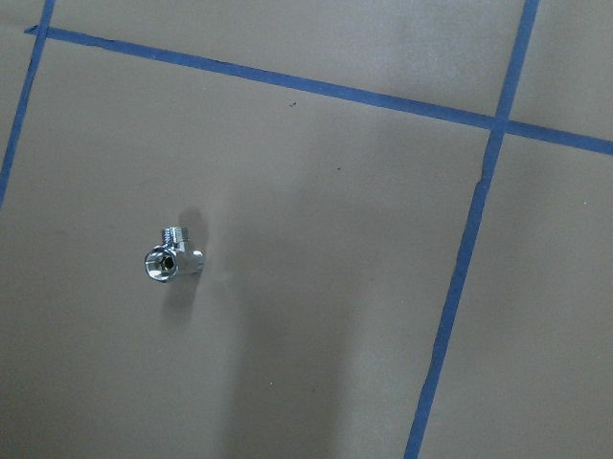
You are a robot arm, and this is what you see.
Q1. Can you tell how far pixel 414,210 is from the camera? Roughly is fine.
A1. 13 in

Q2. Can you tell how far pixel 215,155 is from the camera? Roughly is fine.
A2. 15 in

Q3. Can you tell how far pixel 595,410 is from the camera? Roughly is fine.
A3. 13 in

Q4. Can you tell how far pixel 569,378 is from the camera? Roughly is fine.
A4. 13 in

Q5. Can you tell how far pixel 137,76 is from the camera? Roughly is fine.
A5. 15 in

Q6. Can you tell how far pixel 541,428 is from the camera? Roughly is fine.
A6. 13 in

